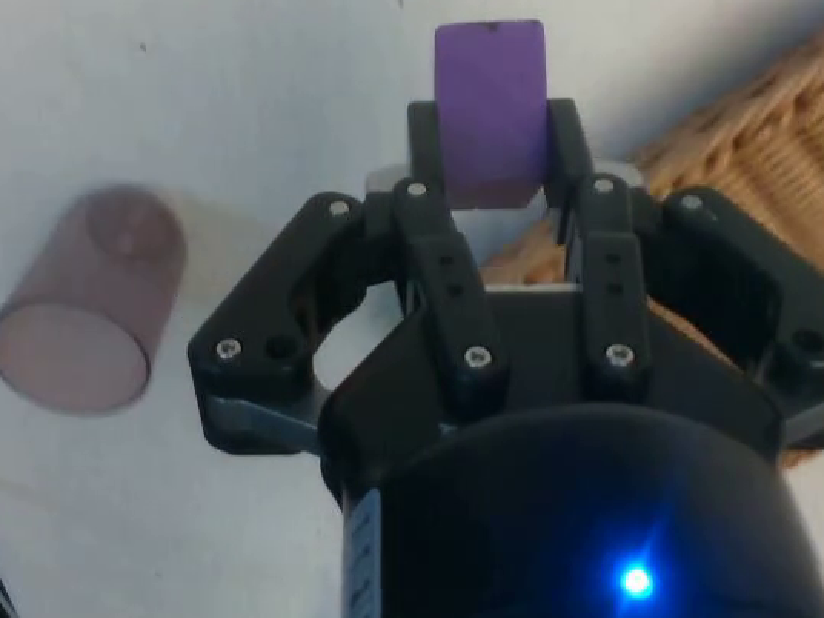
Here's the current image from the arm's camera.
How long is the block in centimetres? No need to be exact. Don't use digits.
four centimetres
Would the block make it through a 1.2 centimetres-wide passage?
no
